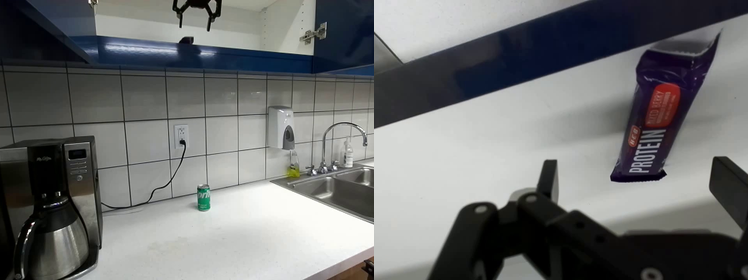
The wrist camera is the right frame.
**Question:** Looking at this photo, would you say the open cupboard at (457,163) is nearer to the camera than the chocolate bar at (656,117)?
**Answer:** No.

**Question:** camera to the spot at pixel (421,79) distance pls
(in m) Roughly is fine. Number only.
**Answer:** 0.22

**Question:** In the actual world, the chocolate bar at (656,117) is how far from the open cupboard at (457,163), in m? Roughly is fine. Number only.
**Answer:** 0.16

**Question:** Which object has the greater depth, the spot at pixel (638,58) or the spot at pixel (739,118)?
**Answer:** spot at pixel (739,118)

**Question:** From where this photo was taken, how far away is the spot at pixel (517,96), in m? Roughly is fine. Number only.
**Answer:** 0.18

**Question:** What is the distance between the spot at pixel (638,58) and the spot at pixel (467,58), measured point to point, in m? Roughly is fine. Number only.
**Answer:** 0.13

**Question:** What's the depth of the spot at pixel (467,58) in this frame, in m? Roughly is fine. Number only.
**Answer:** 0.22

